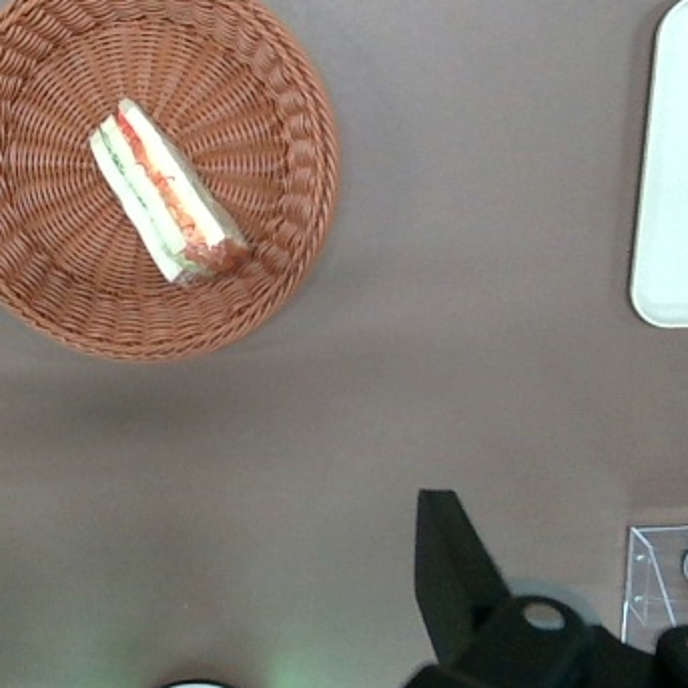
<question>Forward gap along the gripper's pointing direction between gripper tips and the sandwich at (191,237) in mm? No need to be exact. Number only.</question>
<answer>355</answer>
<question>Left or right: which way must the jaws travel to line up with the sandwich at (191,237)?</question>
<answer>left</answer>
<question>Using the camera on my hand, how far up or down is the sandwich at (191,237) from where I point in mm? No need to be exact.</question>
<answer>up by 4</answer>
